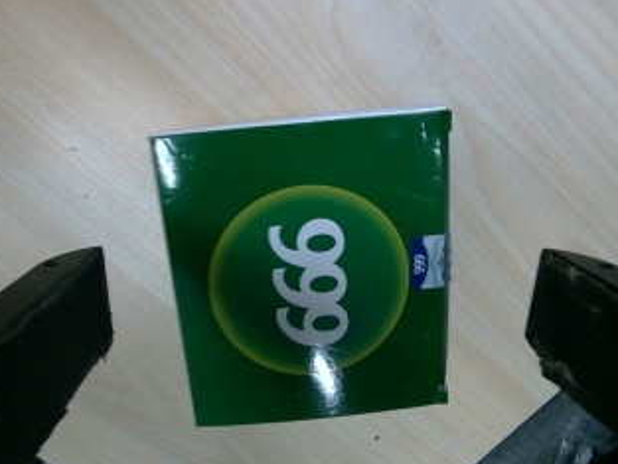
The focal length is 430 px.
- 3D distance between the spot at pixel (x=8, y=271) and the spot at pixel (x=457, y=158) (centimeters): 20.2
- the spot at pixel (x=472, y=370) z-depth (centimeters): 21.8
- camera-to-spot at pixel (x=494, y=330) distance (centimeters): 21.4
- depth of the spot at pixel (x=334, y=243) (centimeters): 11.3
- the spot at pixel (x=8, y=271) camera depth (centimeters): 17.8
